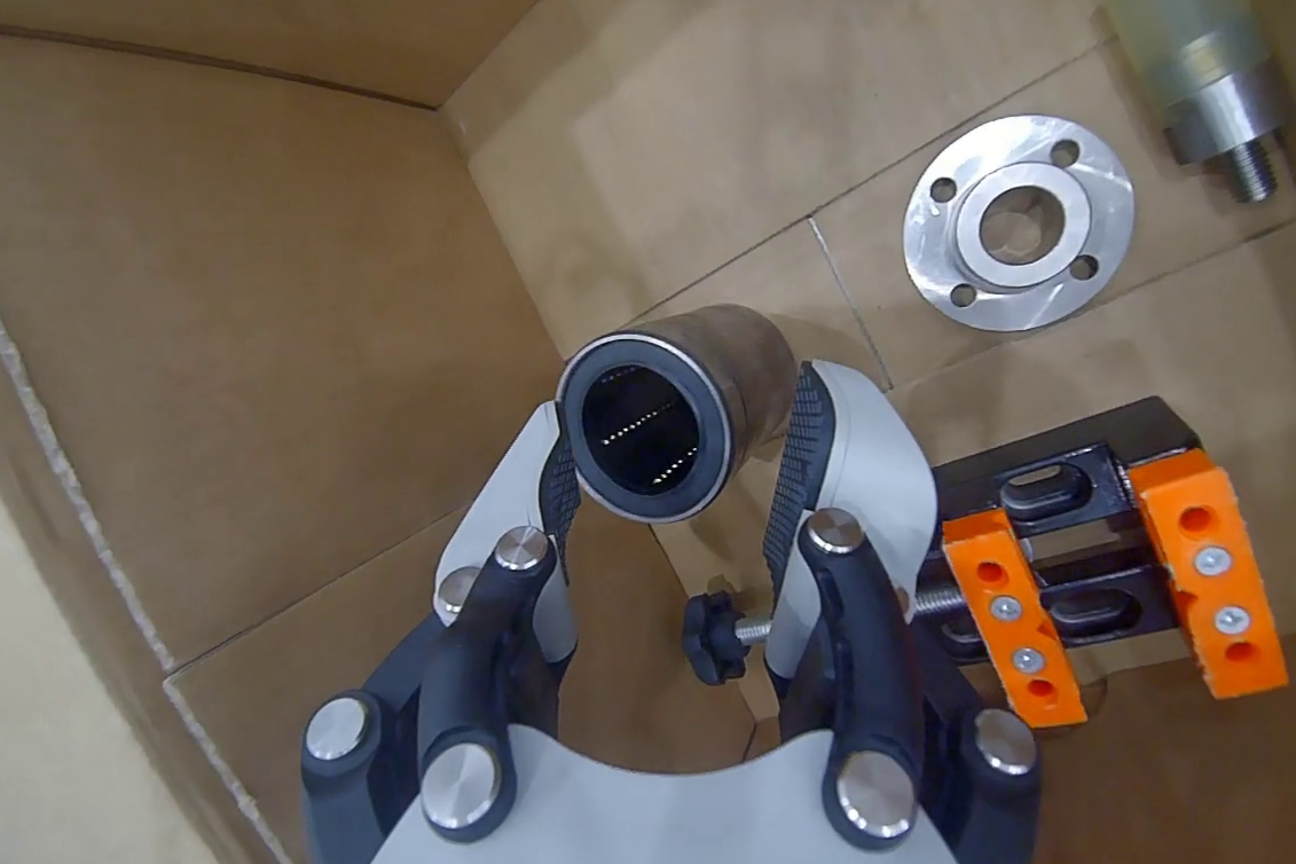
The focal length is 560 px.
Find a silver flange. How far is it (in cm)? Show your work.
Location: (1016, 224)
Edges: (1019, 116), (1019, 330)
Apparent size = 330 - 116 = 214 px
True size ≈ 5.9 cm
Distance from the camera = focal length * true size / apparent size = 560 * 5.9 / 214 = 15.4 cm
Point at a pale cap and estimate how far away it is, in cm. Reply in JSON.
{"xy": [1201, 70], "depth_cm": 11.6}
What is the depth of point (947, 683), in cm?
7.7
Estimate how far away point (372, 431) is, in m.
0.151
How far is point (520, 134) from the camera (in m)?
0.207
